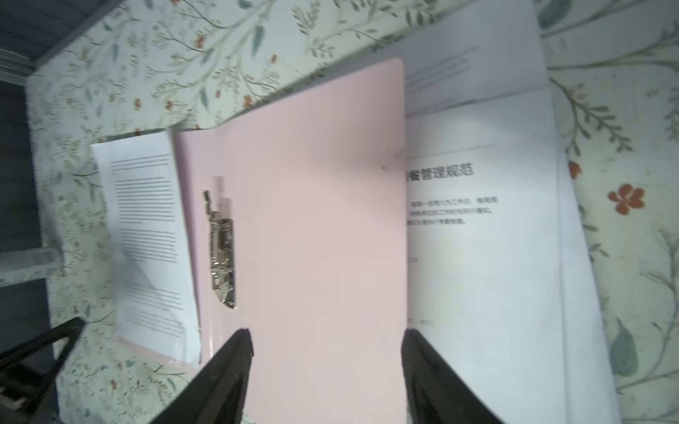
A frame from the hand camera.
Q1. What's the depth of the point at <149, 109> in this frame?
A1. 343 mm

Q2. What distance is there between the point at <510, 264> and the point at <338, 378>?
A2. 158 mm

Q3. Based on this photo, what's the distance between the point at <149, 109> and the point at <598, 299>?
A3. 507 mm

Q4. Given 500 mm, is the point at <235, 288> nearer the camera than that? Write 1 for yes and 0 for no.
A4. 1

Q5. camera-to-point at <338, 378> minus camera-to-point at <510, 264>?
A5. 26 mm

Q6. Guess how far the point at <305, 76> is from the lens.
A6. 235 mm

